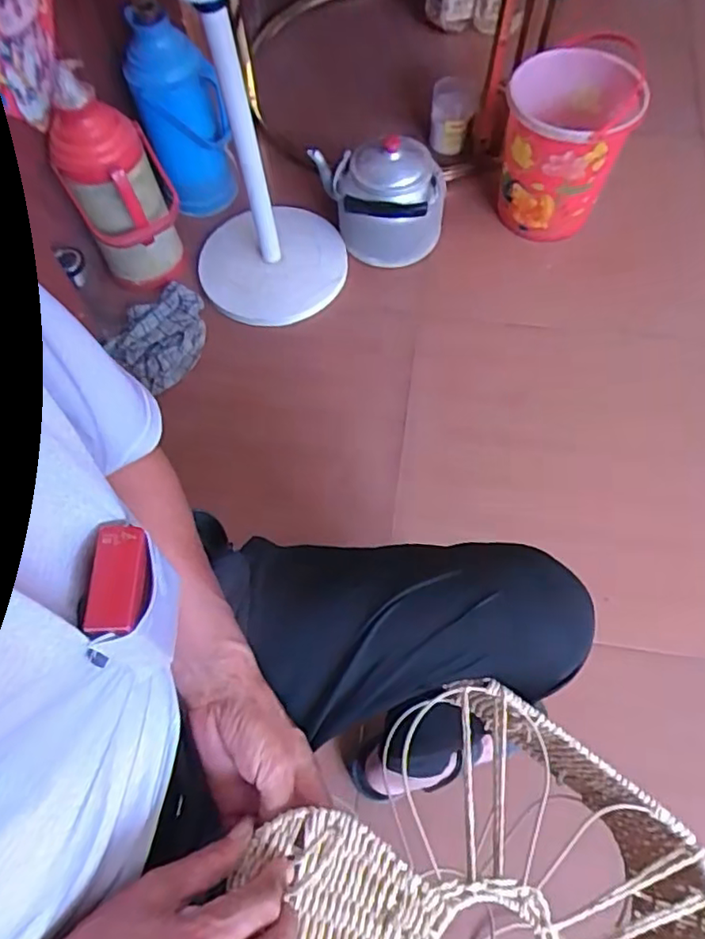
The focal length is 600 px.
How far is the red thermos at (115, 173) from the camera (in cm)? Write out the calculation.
Edge pixels: (55, 66), (174, 277)
Actual size parallel to the image plane ≈ 41.9 cm
Size in pixels = √((174 − 55)² + (277 − 66)²) = 242 px
Distance = focal length × actual size / size in pixels = 600 × 41.9 / 242 = 103.9 cm
